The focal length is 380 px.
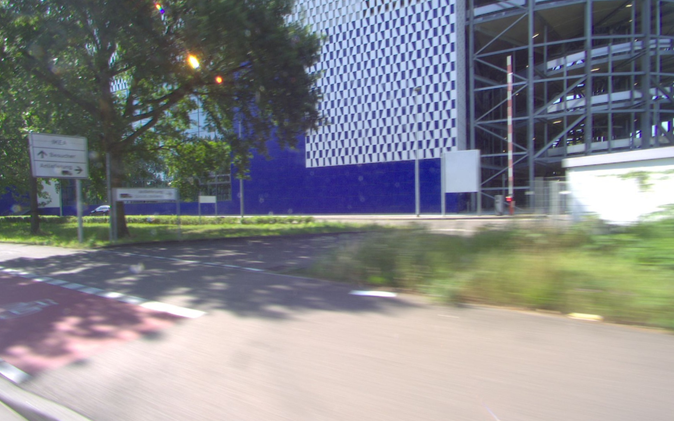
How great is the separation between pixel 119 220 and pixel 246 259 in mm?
9237

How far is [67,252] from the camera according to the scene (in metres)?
11.3

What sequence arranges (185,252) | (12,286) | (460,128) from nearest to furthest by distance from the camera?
1. (12,286)
2. (185,252)
3. (460,128)

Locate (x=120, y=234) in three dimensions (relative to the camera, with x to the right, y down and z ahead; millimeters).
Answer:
(-8888, 959, 15463)

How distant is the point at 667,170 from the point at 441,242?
7.38m

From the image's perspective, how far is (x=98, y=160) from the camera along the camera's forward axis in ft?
71.5

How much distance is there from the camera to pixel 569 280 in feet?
15.5

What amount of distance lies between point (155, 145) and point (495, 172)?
3636 centimetres

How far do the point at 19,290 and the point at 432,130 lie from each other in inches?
1216

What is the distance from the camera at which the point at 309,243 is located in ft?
42.8

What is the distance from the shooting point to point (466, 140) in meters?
36.2

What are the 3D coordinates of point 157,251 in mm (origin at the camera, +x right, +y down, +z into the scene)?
(-5235, 1150, 11022)

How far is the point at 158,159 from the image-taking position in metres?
21.6

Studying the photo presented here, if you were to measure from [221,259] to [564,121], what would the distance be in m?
37.1

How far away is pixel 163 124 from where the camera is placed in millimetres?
16883

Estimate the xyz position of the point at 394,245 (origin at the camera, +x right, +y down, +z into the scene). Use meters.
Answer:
(0.99, 0.59, 6.66)

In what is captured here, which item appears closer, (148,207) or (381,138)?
(381,138)

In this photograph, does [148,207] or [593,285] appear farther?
[148,207]

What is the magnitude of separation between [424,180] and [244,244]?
2361 centimetres

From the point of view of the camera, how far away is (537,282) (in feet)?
15.3

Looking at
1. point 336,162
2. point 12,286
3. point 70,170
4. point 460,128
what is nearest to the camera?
point 12,286

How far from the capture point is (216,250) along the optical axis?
11.1 metres

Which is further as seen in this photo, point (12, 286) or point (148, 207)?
point (148, 207)
